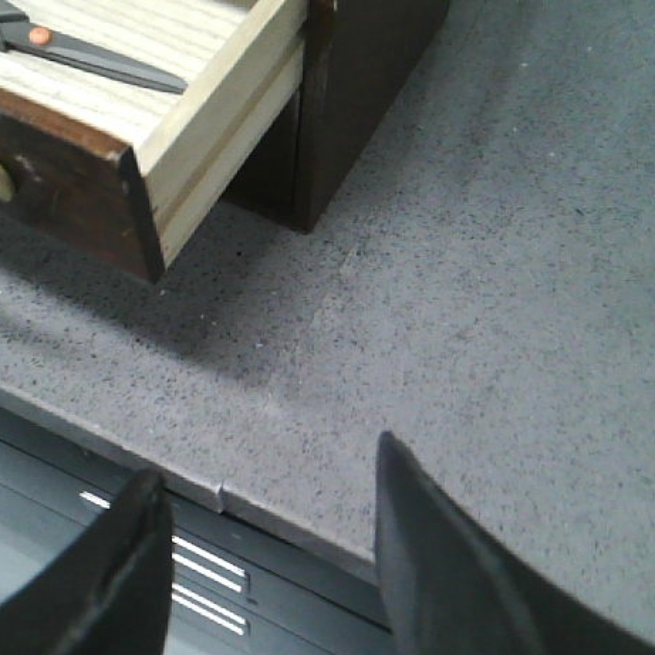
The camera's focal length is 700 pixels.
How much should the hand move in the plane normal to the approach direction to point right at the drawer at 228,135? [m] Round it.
left: 0.02 m, up: 0.04 m
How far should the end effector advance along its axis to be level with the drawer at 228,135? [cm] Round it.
about 21 cm
